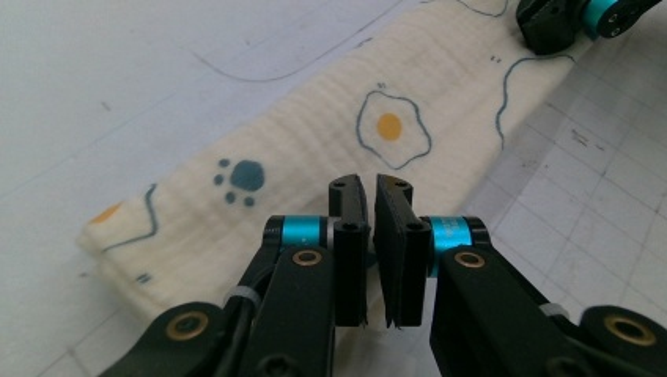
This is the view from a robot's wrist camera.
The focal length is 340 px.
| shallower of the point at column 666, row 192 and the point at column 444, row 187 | point at column 444, row 187 |
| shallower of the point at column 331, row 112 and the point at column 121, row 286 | point at column 121, row 286 |
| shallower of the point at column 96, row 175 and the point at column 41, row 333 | point at column 41, row 333 |
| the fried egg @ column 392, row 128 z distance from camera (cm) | 12.1 |
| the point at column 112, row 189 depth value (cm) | 11.7 |
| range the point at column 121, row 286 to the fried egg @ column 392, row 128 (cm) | 9.3 |
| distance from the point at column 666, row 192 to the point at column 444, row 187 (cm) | 11.5 |
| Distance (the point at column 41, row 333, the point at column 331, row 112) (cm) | 10.8 |
